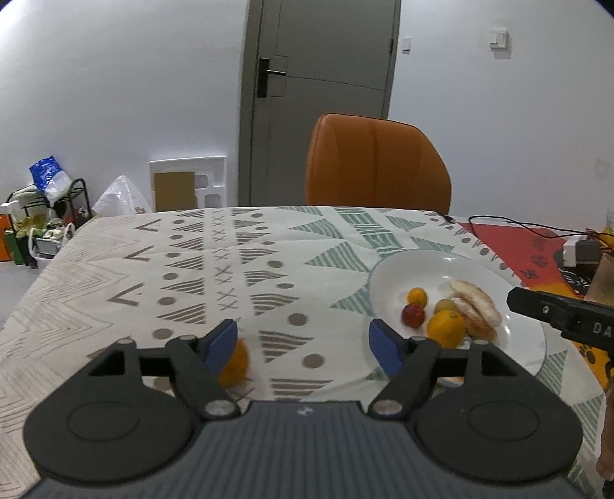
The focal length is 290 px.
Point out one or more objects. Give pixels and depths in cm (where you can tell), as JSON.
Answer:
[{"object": "red fruit", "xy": [413, 315], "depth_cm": 25.6}, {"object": "blurred orange", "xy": [234, 365]}, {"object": "grey door", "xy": [322, 77], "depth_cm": 138.0}, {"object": "patterned cloth", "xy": [215, 261], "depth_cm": 33.1}, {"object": "orange chair", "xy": [376, 165], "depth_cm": 76.6}]

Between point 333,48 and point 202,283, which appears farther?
point 333,48

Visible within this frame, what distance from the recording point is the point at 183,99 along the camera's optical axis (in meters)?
1.281

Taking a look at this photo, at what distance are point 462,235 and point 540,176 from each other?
0.599 metres

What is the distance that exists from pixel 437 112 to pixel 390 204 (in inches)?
29.41

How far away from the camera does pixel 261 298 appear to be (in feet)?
0.911

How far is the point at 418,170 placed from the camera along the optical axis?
777 mm

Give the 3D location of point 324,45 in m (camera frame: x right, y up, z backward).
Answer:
(0.110, 1.181, -1.272)

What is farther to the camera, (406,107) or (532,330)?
(406,107)

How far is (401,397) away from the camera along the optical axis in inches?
2.50

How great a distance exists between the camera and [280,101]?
1.413 metres

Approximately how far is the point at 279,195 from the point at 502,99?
131.9 centimetres

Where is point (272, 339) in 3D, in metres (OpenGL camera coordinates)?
(-0.028, -0.071, -0.239)

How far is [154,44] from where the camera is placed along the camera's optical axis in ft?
3.467

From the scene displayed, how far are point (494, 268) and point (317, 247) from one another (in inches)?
10.63

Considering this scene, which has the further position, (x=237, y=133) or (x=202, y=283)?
(x=237, y=133)

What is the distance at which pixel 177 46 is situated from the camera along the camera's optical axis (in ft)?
3.625

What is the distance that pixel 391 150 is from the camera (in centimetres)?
75.8
